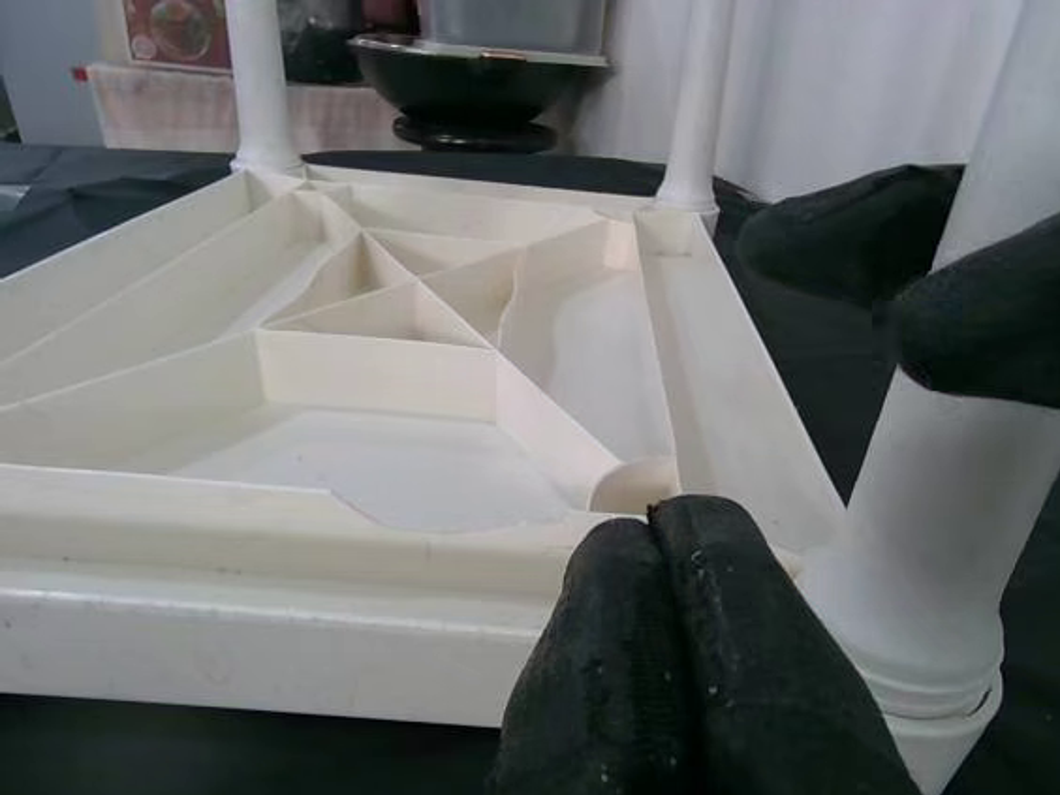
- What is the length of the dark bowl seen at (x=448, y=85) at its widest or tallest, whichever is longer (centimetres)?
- 22.9 cm.
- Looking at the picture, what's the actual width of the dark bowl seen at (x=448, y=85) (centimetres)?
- 8.4 cm.
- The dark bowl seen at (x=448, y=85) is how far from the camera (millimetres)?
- 854 mm.
